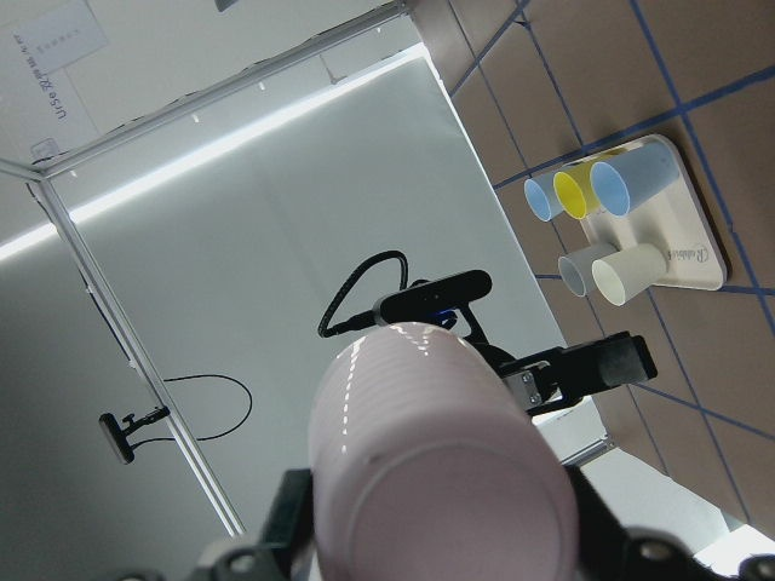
From the lens, the IKEA cup at pixel column 636, row 174 is about 682 mm away.
A grasp on the IKEA cup at pixel column 636, row 174 requires a jaw opening of about 66 mm.
